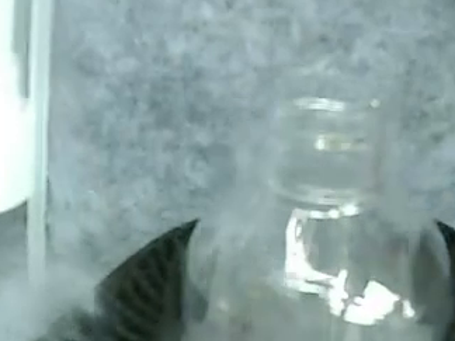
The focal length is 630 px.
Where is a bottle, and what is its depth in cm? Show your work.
Location: (319, 292)
Edge pixels: (187, 264), (448, 274)
Apparent size = √((448 - 187)² + (274 - 264)²) = 261 px
Real size ≈ 4.5 cm
Depth = focal length · real size / apparent size = 630 · 4.5 / 261 = 10.9 cm
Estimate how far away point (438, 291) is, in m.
0.10
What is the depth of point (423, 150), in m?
0.12
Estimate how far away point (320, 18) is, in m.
0.11
